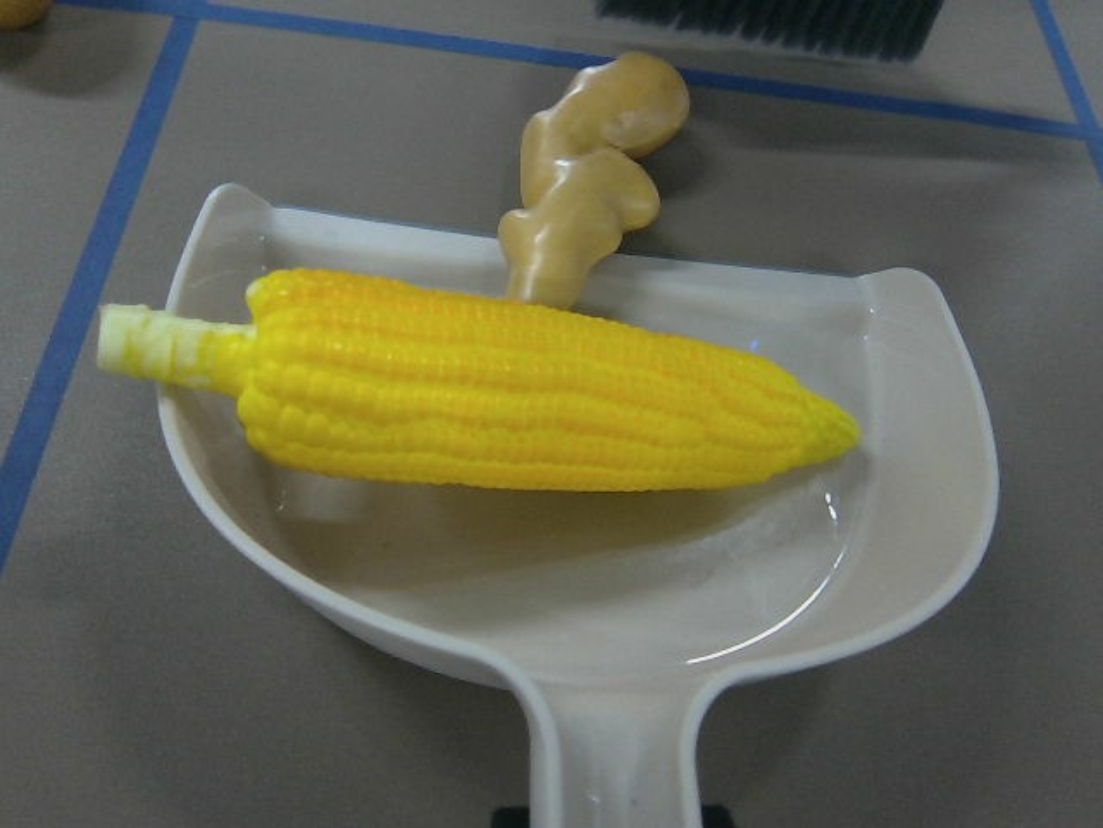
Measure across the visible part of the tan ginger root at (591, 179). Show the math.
True size ≈ 5.1 cm
Opposite edges: (521, 159), (660, 200)
Size in pixels = √((660 - 521)² + (200 - 159)²) = 145 px
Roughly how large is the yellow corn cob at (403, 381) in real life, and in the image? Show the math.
True size ≈ 20.7 cm
Opposite edges: (100, 346), (856, 434)
Size in pixels = √((856 - 100)² + (434 - 346)²) = 761 px
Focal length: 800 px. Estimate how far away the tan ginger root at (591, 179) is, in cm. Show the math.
Depth = focal length · true size / size in pixels = 800 · 5.1 / 145 = 28.1 cm
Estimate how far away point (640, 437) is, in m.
0.204
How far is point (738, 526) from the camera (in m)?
0.246
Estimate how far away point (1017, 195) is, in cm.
33.4
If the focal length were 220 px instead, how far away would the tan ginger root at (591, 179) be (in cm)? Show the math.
Depth = focal length · true size / size in pixels = 220 · 5.1 / 145 = 7.7 cm
